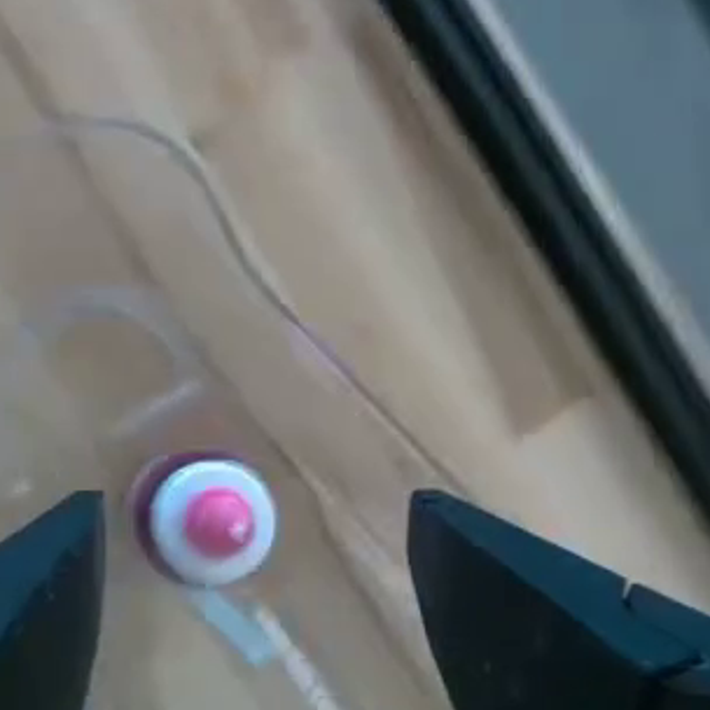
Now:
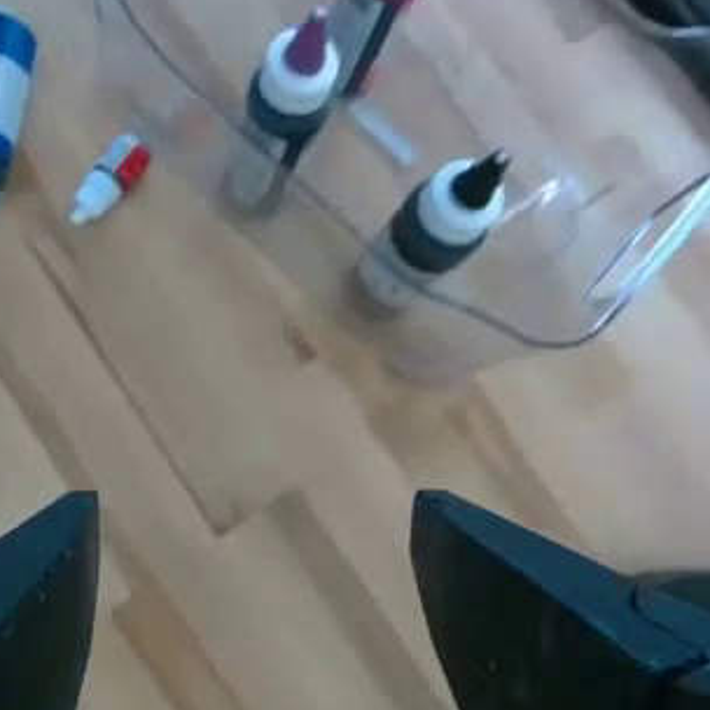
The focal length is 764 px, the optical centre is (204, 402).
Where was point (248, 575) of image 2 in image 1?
out of view
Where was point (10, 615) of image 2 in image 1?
on the gripper
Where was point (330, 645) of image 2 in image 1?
out of view
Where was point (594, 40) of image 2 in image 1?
[557, 443]
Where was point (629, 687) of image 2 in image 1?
on the gripper
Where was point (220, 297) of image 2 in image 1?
out of view
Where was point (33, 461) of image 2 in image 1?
out of view
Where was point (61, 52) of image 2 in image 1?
out of view
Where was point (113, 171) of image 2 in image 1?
out of view
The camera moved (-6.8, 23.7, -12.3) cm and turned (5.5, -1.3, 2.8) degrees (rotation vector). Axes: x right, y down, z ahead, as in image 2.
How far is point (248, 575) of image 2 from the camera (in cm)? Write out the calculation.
Same point in image 1: out of view, so can't triangulate
Depth ≈ 33.5 cm
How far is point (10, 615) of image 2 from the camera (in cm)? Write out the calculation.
Same point in image 1: it moves with the camera, so can't triangulate
Depth ≈ 6.9 cm
